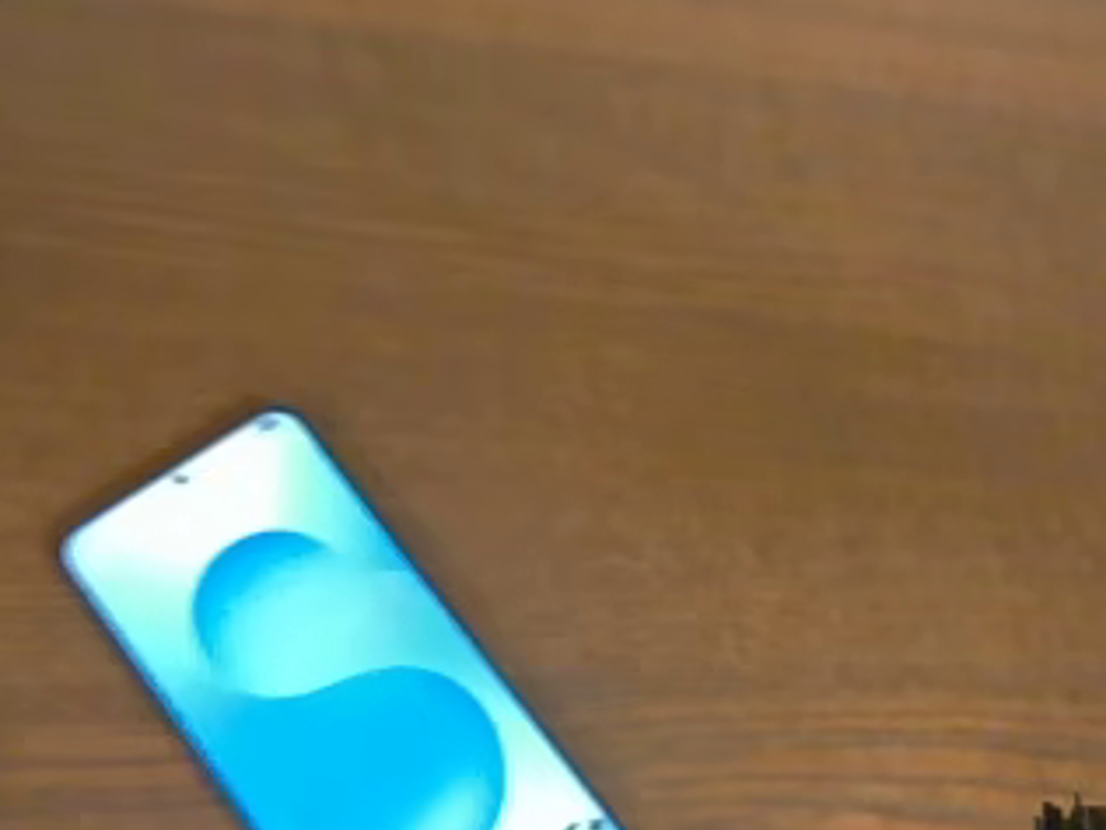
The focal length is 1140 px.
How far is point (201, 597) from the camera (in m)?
0.299
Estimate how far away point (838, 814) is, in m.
0.320
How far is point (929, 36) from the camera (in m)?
0.454
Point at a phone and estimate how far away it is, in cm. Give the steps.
Pixel: (432, 824)
Edge pixels: (231, 802), (466, 631)
Span in pixels = sqrt((466 - 231)^2 + (802 - 631)^2) = 291 px
Physical span: about 7.4 cm
Distance from the camera = focal length * physical span / span in pixels = 1140 * 7.4 / 291 = 29.0 cm
